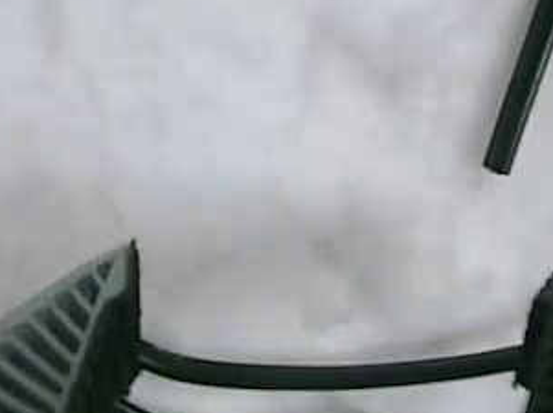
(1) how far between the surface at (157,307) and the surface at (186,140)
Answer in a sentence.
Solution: Taking depth into account, the surface at (157,307) and the surface at (186,140) are 31 mm apart.
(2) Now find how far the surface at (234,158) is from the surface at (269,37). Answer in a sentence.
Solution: The vector from the surface at (269,37) to the surface at (234,158) has a length of 22 mm.
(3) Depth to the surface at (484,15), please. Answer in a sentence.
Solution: Judging by eye, the surface at (484,15) is 137 mm from the camera.
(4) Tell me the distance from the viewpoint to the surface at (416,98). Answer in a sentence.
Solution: The surface at (416,98) lies at roughly 141 mm from the camera.
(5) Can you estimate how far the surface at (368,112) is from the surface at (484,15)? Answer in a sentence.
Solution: The vector from the surface at (484,15) to the surface at (368,112) has a length of 24 mm.
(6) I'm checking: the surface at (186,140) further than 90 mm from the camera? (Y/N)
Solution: Y
